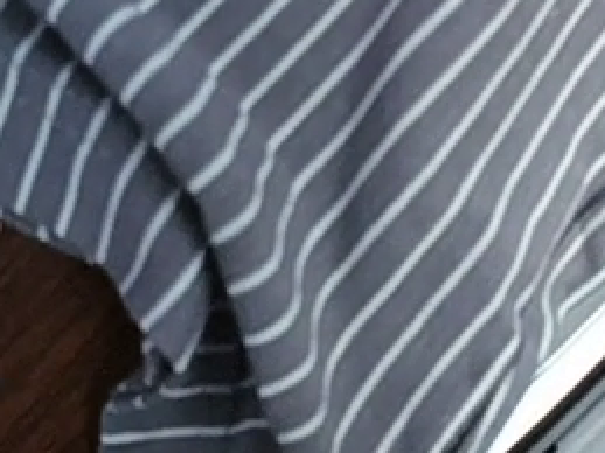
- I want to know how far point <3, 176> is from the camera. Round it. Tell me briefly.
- Roughly 10 centimeters.
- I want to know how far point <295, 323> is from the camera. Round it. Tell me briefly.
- Roughly 10 centimeters.
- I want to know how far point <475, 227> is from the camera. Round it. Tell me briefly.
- Roughly 11 centimeters.
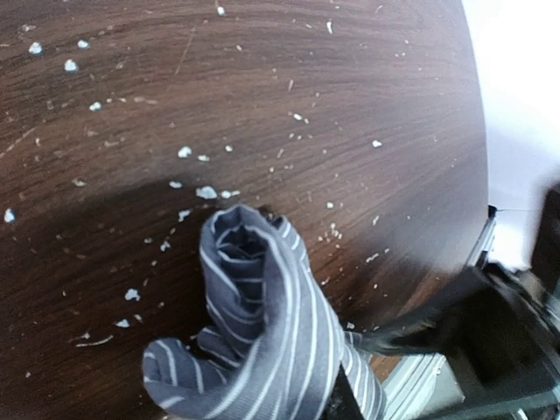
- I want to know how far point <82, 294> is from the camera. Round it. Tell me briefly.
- Roughly 7 centimeters.
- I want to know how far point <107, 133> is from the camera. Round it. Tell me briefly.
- Roughly 7 centimeters.
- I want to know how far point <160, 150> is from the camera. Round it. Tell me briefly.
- Roughly 8 centimeters.
